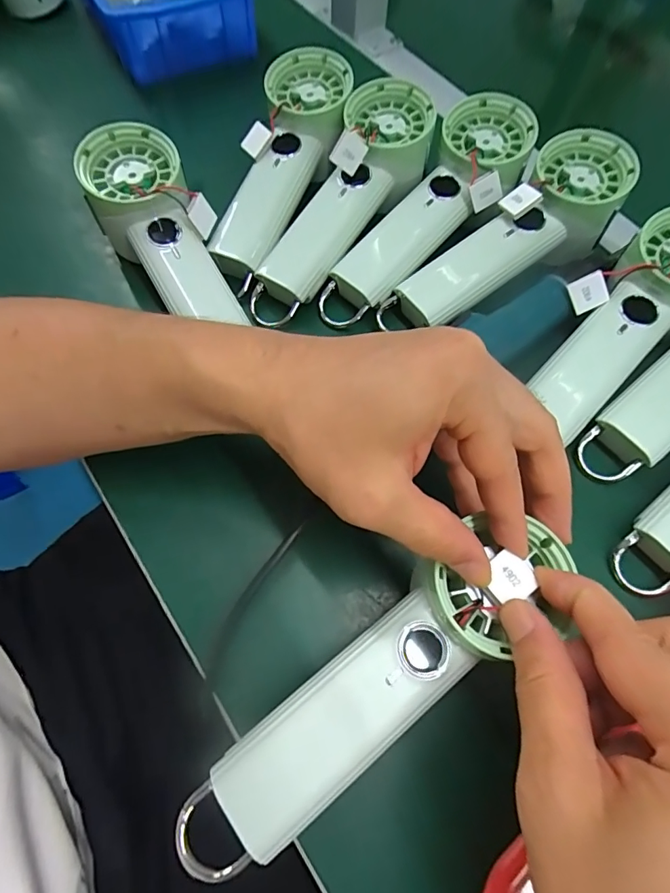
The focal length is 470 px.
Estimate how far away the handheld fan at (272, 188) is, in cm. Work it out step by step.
Edges: (323, 47), (239, 299)
Physical span ≈ 18.9 cm
Apparent span = √((323 - 239)² + (299 - 47)²) = 266 px
Depth = focal length · physical span / apparent span = 470 · 18.9 / 266 = 33.4 cm
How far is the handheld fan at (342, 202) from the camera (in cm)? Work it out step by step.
Edges: (409, 82), (279, 327)
Physical span ≈ 18.8 cm
Apparent span = √((409 - 279)² + (327 - 82)²) = 277 px
Depth = focal length · physical span / apparent span = 470 · 18.8 / 277 = 31.9 cm
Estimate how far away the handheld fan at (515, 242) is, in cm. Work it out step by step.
Edges: (387, 330), (596, 129)
Physical span ≈ 19.9 cm
Apparent span = √((596 - 387)² + (330 - 129)²) = 290 px
Depth = focal length · physical span / apparent span = 470 · 19.9 / 290 = 32.3 cm
